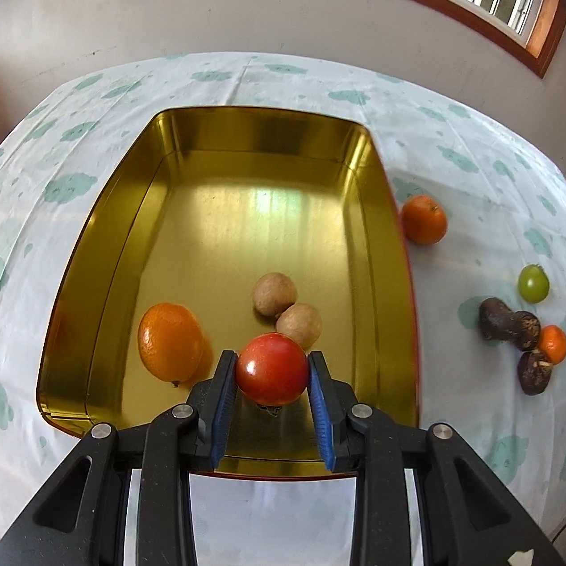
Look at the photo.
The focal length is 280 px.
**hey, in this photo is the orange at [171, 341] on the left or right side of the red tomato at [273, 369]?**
left

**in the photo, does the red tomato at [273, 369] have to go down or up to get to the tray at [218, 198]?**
up

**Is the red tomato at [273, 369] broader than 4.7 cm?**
no

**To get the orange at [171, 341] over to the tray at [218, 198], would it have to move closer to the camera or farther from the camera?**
farther

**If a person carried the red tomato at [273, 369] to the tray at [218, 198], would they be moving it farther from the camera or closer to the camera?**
farther

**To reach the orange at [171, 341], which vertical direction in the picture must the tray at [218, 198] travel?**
down

